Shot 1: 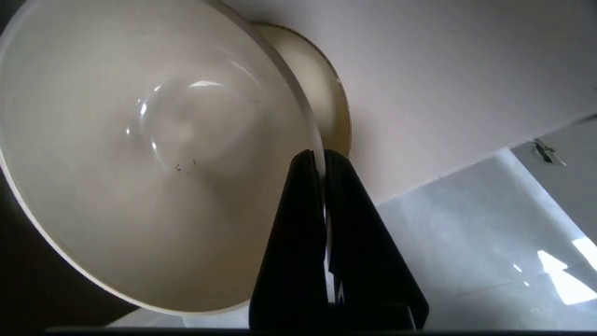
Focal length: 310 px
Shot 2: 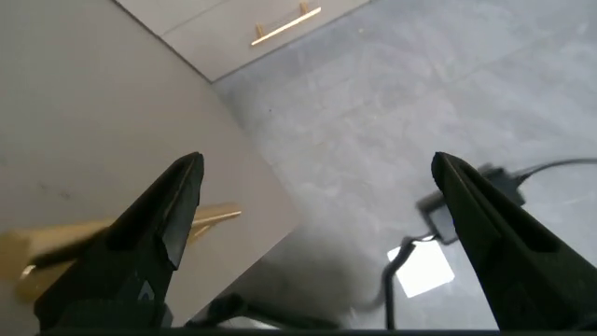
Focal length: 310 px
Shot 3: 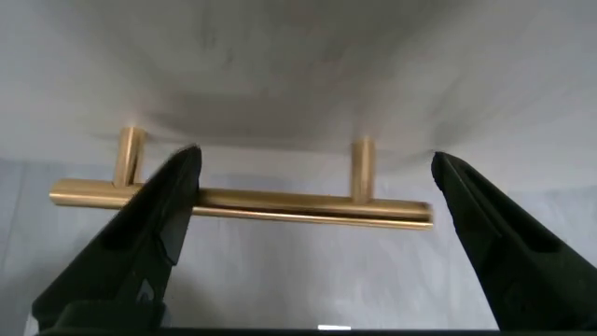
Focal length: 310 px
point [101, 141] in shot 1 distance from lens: 6.9 inches
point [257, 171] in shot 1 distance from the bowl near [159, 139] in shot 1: 2.6 inches
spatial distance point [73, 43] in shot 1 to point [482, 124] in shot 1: 8.7 inches
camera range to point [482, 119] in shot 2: 29.2 inches
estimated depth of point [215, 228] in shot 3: 21.1 inches
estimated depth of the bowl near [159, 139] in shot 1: 7.4 inches
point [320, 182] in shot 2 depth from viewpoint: 30.6 inches
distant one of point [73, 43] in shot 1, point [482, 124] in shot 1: Point [482, 124] in shot 1
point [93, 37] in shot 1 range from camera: 5.8 inches
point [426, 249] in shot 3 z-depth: 21.3 inches
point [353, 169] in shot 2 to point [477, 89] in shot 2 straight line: 14.6 inches
